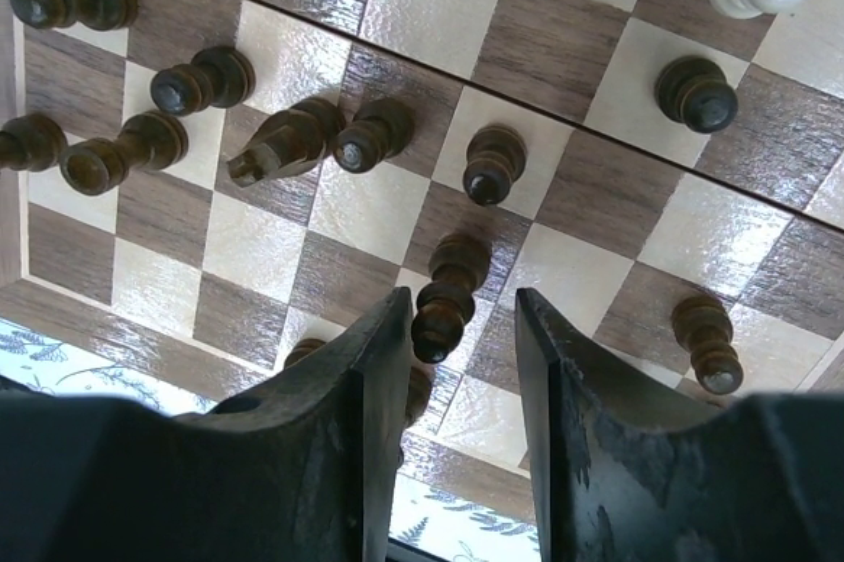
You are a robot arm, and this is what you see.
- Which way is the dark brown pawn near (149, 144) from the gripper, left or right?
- From what I can see, left.
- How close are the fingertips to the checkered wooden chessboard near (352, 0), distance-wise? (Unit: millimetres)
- About 82 mm.
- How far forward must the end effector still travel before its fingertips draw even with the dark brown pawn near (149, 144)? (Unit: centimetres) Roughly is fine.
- It's 4 cm.
